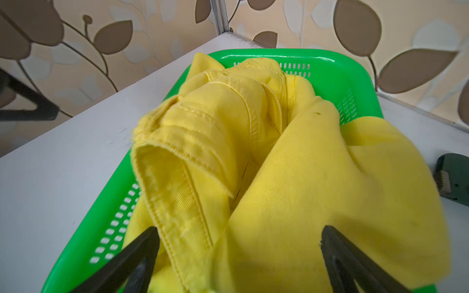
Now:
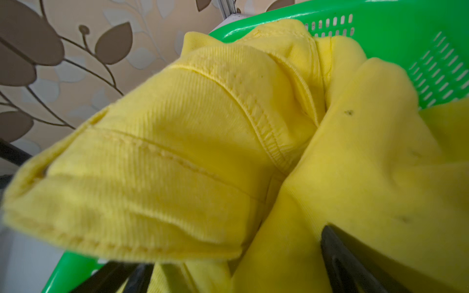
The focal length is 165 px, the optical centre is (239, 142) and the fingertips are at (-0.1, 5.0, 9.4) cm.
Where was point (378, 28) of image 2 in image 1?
[322, 76]
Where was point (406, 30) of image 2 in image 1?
[336, 82]
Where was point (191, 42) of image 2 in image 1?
[200, 60]
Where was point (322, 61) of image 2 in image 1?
[288, 90]
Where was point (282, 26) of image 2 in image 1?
[264, 63]
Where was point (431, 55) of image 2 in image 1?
[346, 100]
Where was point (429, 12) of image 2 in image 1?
[347, 75]
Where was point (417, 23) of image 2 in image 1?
[341, 80]
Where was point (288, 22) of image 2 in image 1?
[268, 61]
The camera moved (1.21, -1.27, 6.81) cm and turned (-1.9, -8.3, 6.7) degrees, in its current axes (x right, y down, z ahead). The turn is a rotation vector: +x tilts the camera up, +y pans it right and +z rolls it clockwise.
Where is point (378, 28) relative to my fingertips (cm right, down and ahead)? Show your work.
Match in image 1: (322, 76)
Lens distortion: small
Without the rotation = (322, 76) rotated by (1.9, 8.3, -6.7) degrees = (346, 52)
Disparity in x = 346 − 378 = -32 px
Pixels from centre = 346 − 239 = 107 px
Depth = (focal length × move right − pixels from centre × move ahead) ÷ disparity = (165 × 1.21 − 107 × 6.81) ÷ (-32) = (199.65 − 728.67) ÷ (-32) = -529.02 ÷ (-32) = 16.5 cm
Right of the camera ≈ 13.8 cm
Down from the camera ≈ -10.7 cm
Offset = (right, down, depth) − fingertips = (13.8, -10.7, 16.5) − (-0.1, 5.0, 9.4) = (13.9, -15.7, 7.1) cm
Between the fingers? no
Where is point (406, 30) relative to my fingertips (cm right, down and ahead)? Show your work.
Match in image 1: (336, 82)
Lens distortion: small
Without the rotation = (336, 82) rotated by (1.9, 8.3, -6.7) degrees = (364, 55)
Disparity in x = 364 − 406 = -42 px
Pixels from centre = 364 − 239 = 125 px
Depth = (focal length × move right − pixels from centre × move ahead) ÷ disparity = (165 × 1.21 − 125 × 6.81) ÷ (-42) = (199.65 − 851.25) ÷ (-42) = -651.6 ÷ (-42) = 15.5 cm
Right of the camera ≈ 15.7 cm
Down from the camera ≈ -10.0 cm
Offset = (right, down, depth) − fingertips = (15.7, -10.0, 15.5) − (-0.1, 5.0, 9.4) = (15.8, -15.0, 6.1) cm
Between the fingers? no
